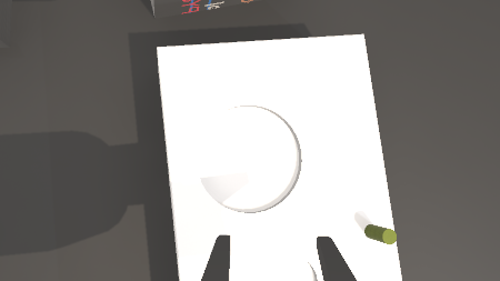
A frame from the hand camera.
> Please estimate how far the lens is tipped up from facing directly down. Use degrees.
12
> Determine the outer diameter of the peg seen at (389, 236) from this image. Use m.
0.006
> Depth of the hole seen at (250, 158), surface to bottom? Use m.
0.004
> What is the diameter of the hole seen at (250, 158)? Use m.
0.046
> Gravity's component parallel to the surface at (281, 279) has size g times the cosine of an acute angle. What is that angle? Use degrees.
90
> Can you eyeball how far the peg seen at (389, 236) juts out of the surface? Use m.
0.015
